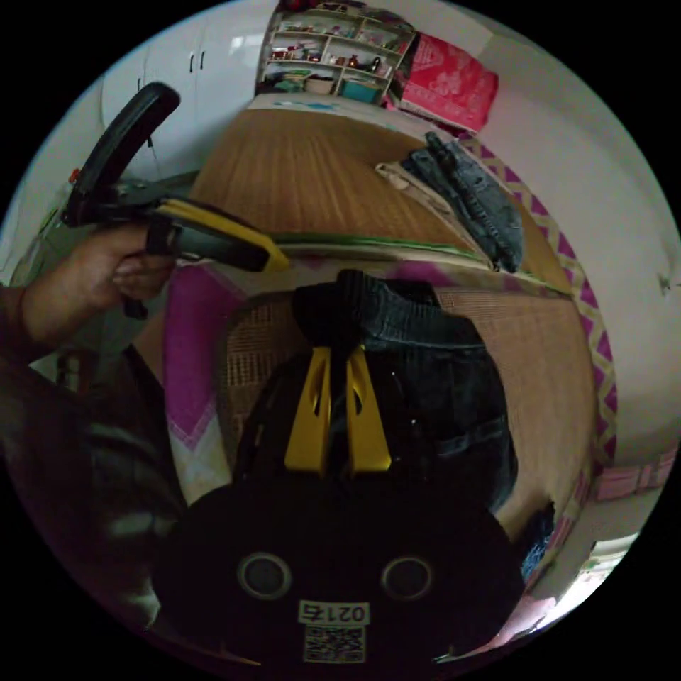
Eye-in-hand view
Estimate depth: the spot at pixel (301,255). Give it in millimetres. 303 mm.
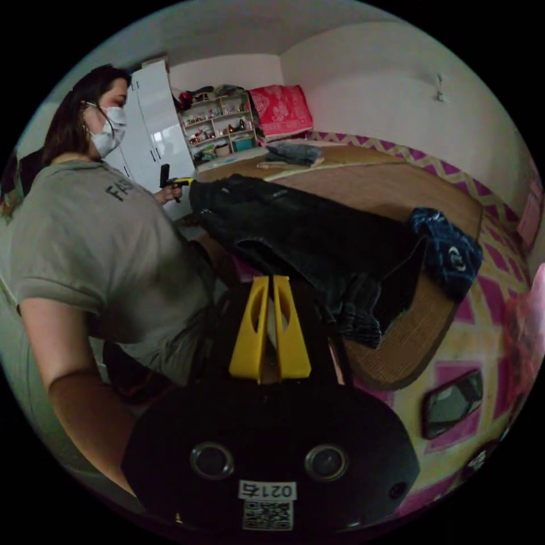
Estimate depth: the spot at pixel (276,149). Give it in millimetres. 934 mm.
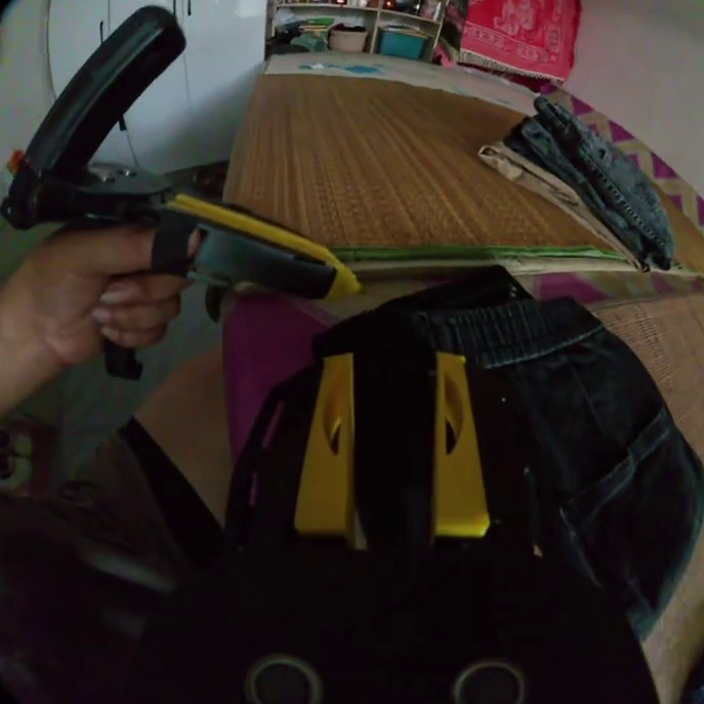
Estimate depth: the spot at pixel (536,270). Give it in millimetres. 347 mm.
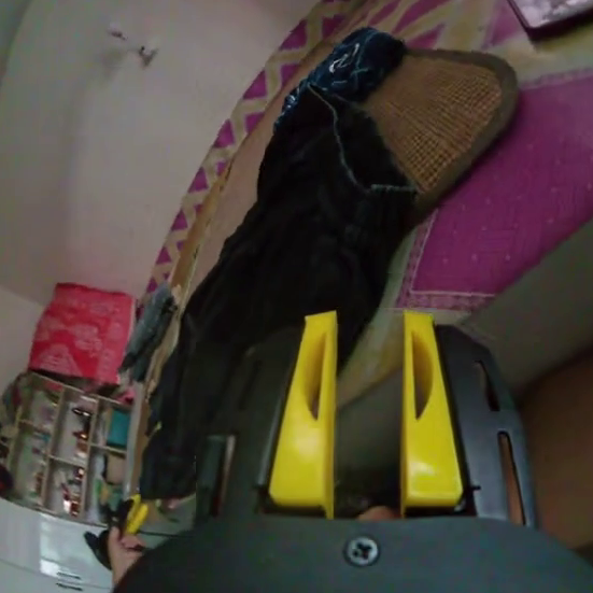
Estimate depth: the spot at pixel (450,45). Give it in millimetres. 249 mm.
